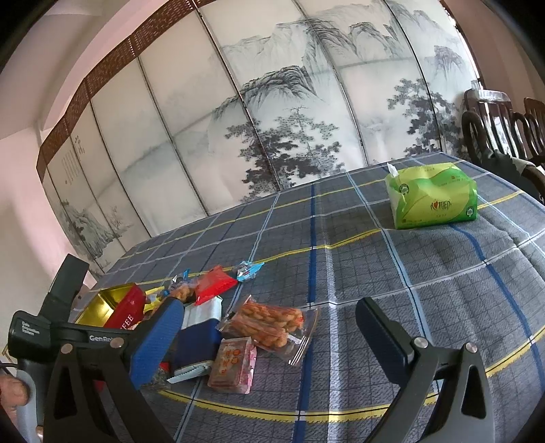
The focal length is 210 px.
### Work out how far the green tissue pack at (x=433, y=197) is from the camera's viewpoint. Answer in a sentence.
The depth of the green tissue pack at (x=433, y=197) is 0.202 meters.

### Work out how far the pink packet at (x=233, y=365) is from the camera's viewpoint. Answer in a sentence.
The depth of the pink packet at (x=233, y=365) is 0.148 meters.

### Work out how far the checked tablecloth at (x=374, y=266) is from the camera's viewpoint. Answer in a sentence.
The depth of the checked tablecloth at (x=374, y=266) is 0.214 meters.

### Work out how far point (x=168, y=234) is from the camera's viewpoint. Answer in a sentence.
The depth of point (x=168, y=234) is 0.726 meters.

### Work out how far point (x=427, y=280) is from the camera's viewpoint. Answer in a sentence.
The depth of point (x=427, y=280) is 0.161 meters.

